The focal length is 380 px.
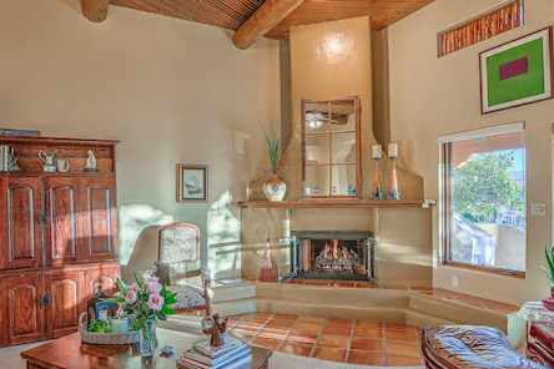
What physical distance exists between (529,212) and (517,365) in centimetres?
216

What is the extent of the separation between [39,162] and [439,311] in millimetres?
4645

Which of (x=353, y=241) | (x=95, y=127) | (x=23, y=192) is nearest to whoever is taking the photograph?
(x=23, y=192)

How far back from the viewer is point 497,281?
406 centimetres

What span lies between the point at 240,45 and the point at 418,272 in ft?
12.5

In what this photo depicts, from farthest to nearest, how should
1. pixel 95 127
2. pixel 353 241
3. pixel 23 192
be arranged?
pixel 353 241 > pixel 95 127 > pixel 23 192

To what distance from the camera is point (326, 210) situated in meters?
5.08

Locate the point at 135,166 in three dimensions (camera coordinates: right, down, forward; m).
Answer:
(-1.74, -0.22, 4.55)

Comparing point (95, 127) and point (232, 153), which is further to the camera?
point (232, 153)

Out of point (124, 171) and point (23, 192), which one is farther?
point (124, 171)

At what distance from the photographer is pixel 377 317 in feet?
14.2

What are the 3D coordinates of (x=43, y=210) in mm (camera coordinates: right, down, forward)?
(-2361, 260, 3663)

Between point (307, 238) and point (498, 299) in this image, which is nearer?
point (498, 299)

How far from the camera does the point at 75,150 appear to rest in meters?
4.23

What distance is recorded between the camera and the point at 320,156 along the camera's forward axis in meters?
5.16

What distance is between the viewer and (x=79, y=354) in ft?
7.02

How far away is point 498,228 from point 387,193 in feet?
4.16

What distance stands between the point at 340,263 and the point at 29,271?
3.66m

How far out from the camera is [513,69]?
3989 mm

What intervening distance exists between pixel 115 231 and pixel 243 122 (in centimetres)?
230

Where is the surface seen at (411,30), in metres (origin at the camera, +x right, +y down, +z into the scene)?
(1.70, -1.95, 5.05)

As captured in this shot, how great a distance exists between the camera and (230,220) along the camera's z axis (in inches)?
205

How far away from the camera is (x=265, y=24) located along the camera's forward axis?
4.70 meters
